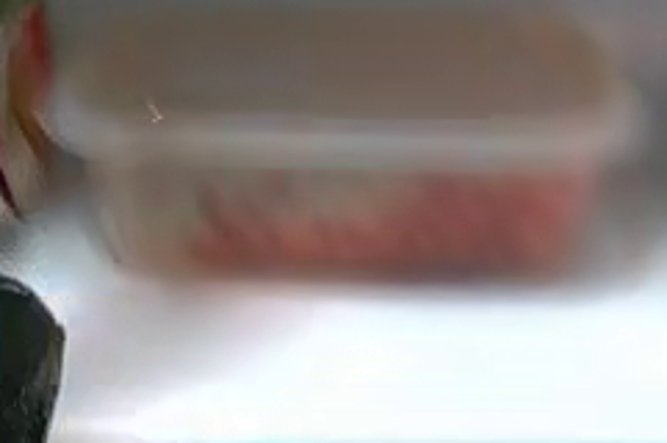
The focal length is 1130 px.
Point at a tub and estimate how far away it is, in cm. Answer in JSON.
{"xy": [341, 142], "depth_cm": 34.2}
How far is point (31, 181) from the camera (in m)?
0.37
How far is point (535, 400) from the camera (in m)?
0.33
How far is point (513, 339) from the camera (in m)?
0.35
